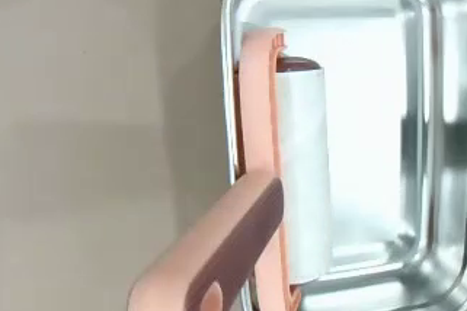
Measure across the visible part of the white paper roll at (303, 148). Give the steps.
True span ~ 10.4 cm
Endpoints: (299, 58), (310, 281)
Span in the image = sqrt((310 - 299)**2 + (281 - 58)**2) = 223 px
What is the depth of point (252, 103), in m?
0.208
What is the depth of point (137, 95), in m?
0.250
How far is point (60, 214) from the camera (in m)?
0.257
